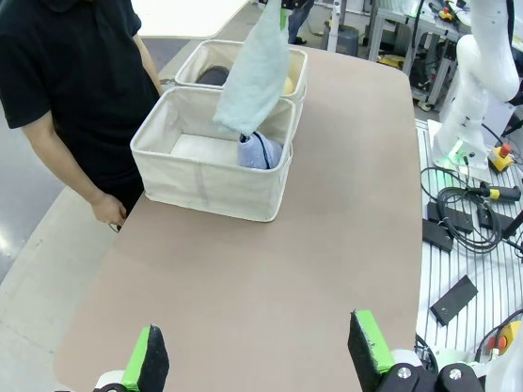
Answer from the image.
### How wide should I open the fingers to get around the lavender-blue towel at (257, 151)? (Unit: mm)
About 59 mm.

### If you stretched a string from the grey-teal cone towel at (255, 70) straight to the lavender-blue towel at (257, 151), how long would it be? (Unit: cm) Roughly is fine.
About 14 cm.

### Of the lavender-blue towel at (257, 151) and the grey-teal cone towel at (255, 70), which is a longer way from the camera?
The lavender-blue towel.

